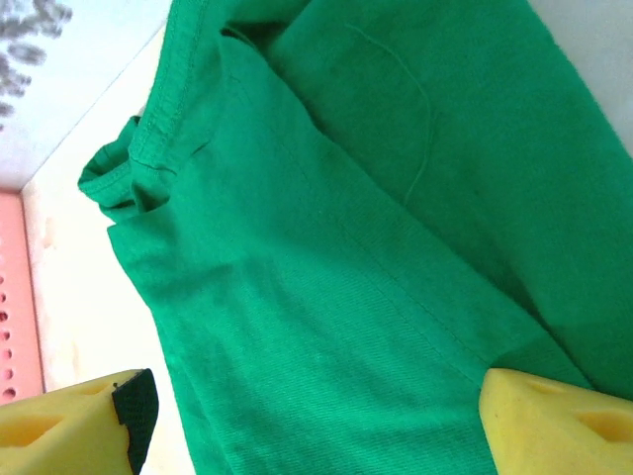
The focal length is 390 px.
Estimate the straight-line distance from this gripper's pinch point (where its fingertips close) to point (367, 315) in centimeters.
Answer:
2.7

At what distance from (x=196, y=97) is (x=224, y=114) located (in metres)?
0.018

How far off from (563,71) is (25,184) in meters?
0.386

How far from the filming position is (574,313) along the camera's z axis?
84 mm

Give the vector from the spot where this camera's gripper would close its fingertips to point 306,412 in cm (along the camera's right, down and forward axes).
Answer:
(-0.4, 1.9, 3.1)

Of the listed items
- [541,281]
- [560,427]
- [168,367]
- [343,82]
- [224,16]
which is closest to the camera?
[560,427]

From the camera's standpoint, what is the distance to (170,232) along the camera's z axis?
6.77 inches

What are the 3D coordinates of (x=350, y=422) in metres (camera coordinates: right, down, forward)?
(0.010, 0.053, 0.114)

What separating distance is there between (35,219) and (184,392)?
0.244 m

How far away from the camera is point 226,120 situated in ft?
0.489

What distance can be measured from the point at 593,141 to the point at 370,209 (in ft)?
0.179

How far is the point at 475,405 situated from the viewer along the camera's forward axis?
96mm

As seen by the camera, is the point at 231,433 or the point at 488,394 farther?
the point at 231,433

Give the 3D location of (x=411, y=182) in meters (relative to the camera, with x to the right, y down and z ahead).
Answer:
(0.026, -0.016, 0.107)

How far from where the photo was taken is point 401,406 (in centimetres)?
10.5

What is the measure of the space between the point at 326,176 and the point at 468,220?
4.4cm

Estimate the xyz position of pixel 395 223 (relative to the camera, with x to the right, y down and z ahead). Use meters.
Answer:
(0.022, -0.005, 0.108)

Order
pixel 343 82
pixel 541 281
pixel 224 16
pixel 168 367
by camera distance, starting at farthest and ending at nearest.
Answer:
1. pixel 168 367
2. pixel 224 16
3. pixel 343 82
4. pixel 541 281

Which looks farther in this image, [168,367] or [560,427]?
[168,367]

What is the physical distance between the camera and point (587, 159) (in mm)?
82

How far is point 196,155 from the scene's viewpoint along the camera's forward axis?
162 mm

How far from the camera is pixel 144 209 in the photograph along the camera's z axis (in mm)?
186

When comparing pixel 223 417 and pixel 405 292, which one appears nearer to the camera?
pixel 405 292

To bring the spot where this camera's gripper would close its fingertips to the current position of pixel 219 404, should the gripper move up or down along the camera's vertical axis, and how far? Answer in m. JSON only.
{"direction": "down", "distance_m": 0.026}

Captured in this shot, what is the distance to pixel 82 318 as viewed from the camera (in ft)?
0.851

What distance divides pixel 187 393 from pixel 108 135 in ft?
0.514

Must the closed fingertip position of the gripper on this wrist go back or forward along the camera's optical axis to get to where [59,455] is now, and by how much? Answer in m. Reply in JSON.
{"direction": "back", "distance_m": 0.032}
